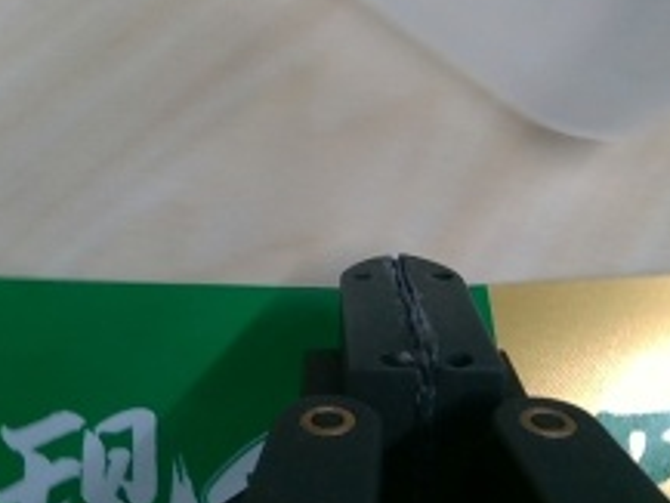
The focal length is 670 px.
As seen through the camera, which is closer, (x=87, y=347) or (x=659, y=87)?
(x=87, y=347)

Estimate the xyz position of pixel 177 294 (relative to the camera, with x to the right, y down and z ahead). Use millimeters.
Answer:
(-26, 7, 109)

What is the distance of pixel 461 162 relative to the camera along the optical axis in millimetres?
130

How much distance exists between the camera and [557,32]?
14.7 centimetres

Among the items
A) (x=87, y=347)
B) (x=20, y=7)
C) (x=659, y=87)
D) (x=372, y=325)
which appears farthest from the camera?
(x=659, y=87)

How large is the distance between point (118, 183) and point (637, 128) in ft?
0.346

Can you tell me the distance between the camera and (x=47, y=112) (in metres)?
0.117

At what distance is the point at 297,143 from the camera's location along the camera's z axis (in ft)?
0.407

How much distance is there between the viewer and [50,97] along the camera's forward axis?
11.8cm

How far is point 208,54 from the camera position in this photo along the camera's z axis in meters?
0.127

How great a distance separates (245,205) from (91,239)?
1.04 inches

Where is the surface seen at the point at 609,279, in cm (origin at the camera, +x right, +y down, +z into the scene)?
(5.2, 0.5, 12.6)

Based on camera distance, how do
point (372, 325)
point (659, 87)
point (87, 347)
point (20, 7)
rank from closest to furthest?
point (372, 325) < point (87, 347) < point (20, 7) < point (659, 87)

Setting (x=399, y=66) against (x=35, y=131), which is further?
(x=399, y=66)

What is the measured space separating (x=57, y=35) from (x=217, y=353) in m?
0.066

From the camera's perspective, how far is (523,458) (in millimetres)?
66

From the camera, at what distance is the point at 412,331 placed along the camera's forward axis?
0.082 m

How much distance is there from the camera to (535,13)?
0.485 ft

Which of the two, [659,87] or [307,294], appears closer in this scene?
[307,294]

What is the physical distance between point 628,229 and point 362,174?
5.4 centimetres

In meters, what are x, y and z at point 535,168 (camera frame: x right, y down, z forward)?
(0.040, -0.016, 0.133)

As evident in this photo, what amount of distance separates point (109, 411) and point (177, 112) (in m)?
0.054

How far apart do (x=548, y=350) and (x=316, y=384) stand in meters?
0.050
